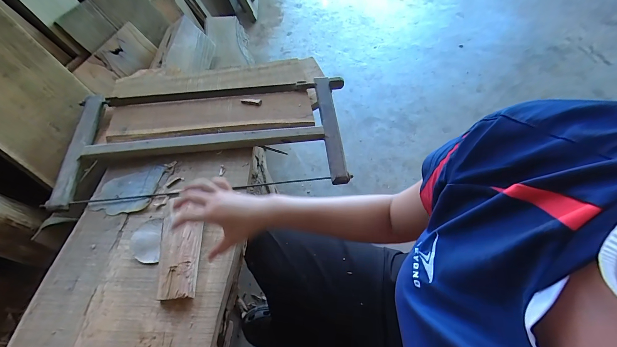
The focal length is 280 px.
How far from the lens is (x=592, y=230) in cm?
15.3

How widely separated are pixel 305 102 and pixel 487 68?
101.0 centimetres

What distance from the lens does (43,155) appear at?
0.60 m

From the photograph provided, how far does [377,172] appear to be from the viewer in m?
0.96

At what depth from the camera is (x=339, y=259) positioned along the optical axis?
0.53 m

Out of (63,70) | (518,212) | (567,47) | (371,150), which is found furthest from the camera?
(567,47)

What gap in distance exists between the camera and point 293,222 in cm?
42.8

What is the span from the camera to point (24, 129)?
23.17 inches

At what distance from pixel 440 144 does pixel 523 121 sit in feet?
2.82

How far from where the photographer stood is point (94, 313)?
1.424 feet

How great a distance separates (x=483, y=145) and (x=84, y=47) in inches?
38.52

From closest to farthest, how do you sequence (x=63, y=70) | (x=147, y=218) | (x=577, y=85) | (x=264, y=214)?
(x=264, y=214) < (x=147, y=218) < (x=63, y=70) < (x=577, y=85)

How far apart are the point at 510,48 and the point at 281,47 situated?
1.08 m

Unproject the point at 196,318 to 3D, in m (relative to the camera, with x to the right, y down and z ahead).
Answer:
(-0.175, 0.227, 0.430)

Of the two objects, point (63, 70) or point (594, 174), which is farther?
point (63, 70)

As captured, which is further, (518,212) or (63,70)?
(63,70)

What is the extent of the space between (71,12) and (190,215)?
74.5 cm

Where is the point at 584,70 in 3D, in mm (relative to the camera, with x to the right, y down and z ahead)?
(1152, -429, 1152)

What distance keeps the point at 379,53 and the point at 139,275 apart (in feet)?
4.44

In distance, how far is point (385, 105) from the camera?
1.15m

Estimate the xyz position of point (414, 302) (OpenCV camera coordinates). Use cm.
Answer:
(10.1, 12.3, 26.3)

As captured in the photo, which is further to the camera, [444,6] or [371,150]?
[444,6]

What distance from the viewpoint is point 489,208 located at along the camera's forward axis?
0.22 meters
